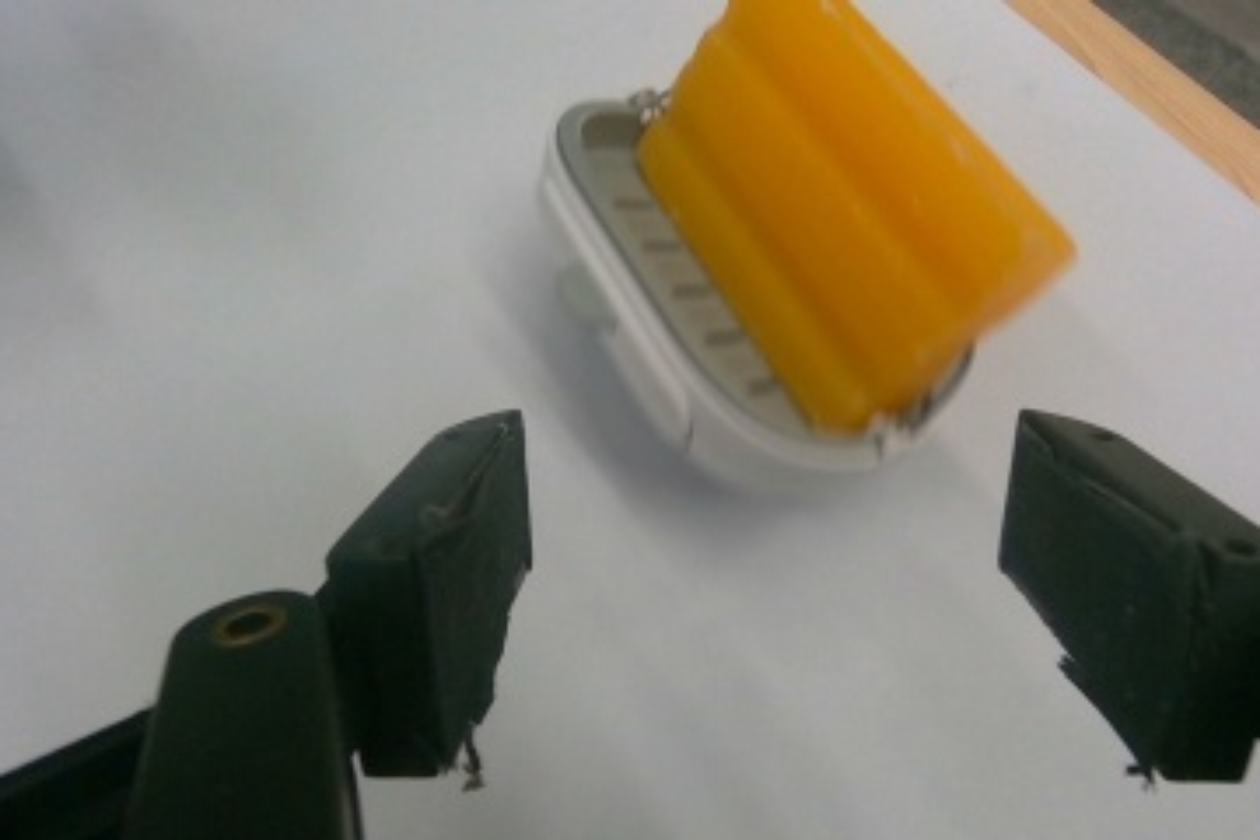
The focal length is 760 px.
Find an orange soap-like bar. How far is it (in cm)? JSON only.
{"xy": [869, 236], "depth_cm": 17.9}
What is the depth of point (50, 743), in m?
0.188
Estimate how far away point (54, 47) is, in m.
0.283
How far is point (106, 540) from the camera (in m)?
0.209
